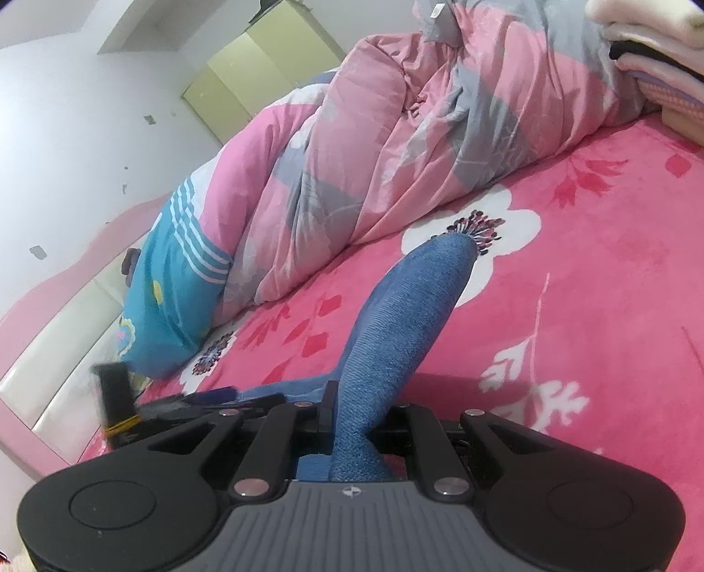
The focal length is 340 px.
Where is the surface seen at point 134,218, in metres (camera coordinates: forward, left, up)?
(1.401, 1.050, 0.342)

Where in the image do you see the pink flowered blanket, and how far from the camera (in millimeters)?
[607, 277], 228 millimeters

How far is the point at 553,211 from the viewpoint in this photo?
13.96 inches

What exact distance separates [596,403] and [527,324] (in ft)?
0.333

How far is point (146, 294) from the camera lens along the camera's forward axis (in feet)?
2.381

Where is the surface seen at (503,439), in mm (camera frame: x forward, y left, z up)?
(75, -39, -39)

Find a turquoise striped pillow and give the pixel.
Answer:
(172, 277)

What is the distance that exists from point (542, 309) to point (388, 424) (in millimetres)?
219

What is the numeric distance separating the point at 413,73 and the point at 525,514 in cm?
70.4

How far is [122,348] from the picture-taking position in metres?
0.718

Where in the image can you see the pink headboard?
[48, 291]

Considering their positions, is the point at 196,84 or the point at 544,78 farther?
the point at 196,84

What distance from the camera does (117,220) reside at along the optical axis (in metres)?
1.322

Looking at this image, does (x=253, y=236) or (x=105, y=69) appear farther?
(x=105, y=69)

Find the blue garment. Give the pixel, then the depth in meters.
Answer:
[392,341], 0.104 meters

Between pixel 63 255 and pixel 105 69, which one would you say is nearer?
pixel 63 255

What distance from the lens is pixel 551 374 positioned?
20.3 cm

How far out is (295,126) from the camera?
660 mm

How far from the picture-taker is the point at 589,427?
0.154m

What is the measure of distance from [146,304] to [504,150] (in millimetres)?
808

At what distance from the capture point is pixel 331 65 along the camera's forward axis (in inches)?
72.94
